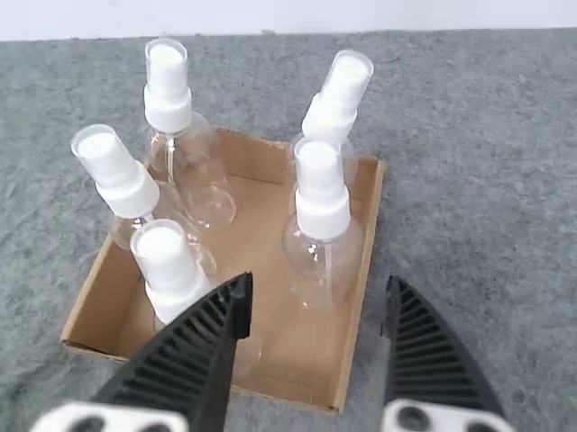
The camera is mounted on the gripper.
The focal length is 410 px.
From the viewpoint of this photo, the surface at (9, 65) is 39.6 centimeters away.
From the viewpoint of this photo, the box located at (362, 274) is 22.4 centimeters away.
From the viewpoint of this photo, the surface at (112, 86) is 37.7 centimeters away.
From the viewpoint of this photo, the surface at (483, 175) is 31.7 centimeters away.
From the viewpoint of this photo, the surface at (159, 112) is 19.7 centimeters away.
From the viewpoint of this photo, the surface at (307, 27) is 40.2 centimeters away.
